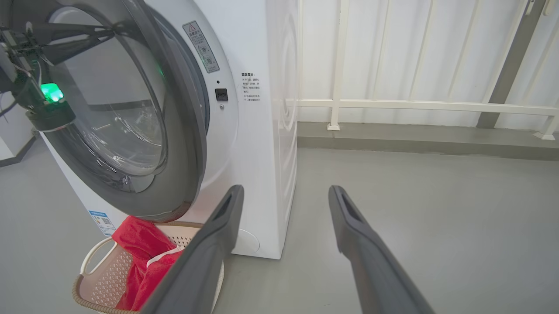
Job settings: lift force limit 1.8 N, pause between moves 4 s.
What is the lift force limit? The lift force limit is 1.8 N.
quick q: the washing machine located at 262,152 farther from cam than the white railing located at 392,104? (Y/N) N.
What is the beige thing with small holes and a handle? A laundry basket
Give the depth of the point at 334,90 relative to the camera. 110.1 cm.
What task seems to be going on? Doing laundry
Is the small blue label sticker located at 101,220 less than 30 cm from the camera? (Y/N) N.
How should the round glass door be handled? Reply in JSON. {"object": "round glass door", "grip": "hold the outer rim", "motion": "swing gently about its hinge", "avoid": "forcing it or striking the glass"}
